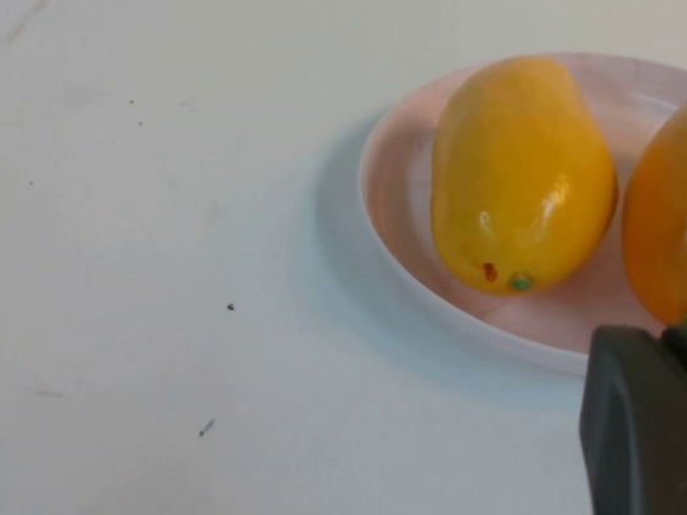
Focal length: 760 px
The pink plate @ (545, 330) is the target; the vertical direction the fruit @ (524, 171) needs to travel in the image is down.
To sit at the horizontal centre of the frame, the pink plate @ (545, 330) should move left.
